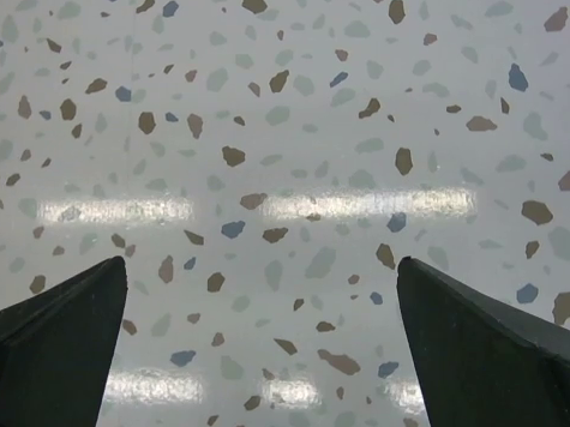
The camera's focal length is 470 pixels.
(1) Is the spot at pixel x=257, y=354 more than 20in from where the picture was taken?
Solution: no
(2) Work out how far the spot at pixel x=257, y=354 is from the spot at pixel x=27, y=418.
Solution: 266mm
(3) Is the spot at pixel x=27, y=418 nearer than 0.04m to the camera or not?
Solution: no
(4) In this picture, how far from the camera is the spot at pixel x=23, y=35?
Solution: 398mm
